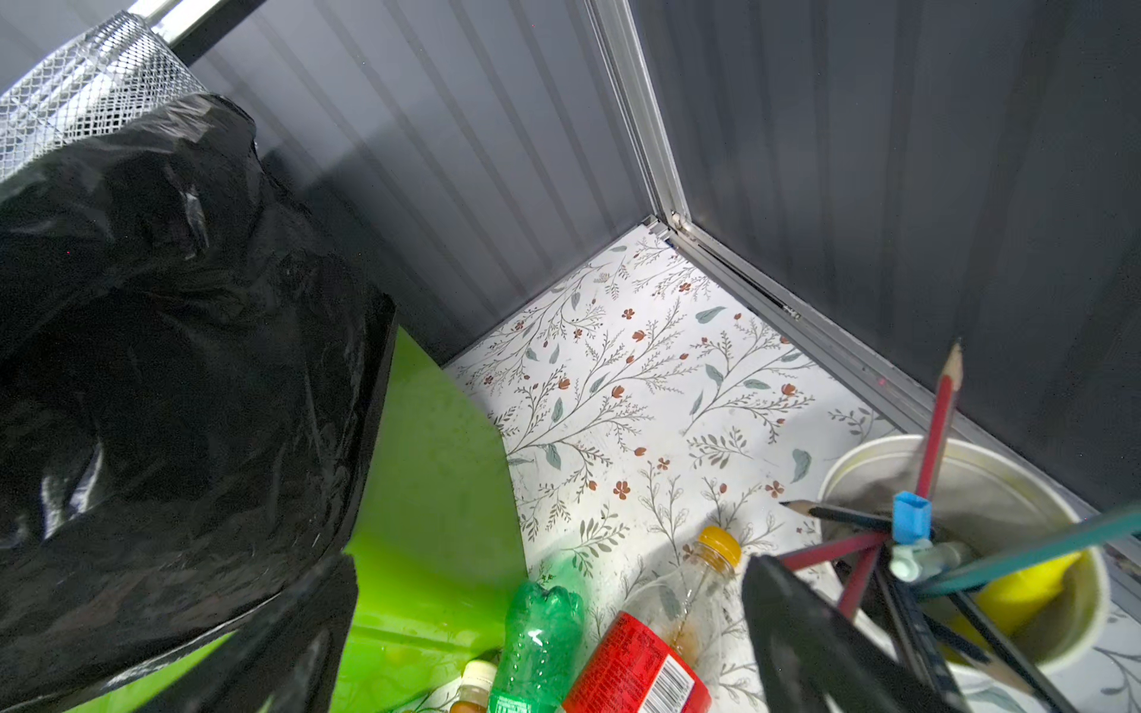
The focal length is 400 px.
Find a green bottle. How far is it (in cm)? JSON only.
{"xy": [548, 612], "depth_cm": 30.1}
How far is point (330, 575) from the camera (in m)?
0.085
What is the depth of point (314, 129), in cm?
44.4
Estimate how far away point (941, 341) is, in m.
0.299
